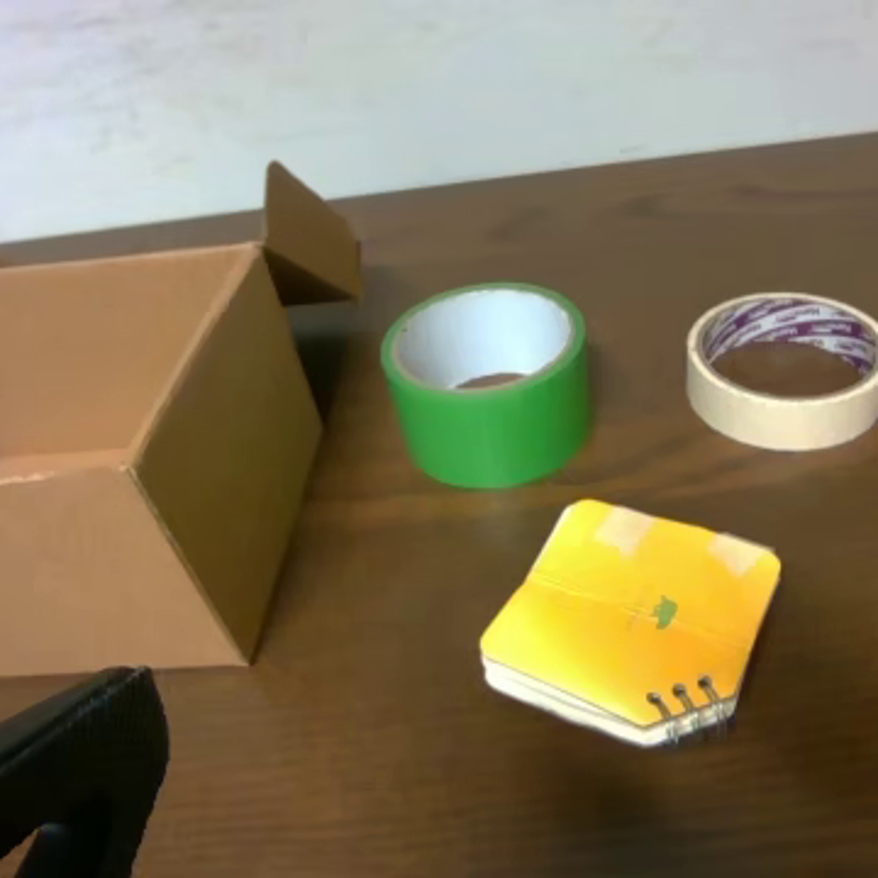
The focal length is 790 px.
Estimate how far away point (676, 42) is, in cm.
54.7
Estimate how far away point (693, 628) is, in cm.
26.1
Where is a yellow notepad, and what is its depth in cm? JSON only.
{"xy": [620, 637], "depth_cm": 26.0}
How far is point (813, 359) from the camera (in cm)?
38.8
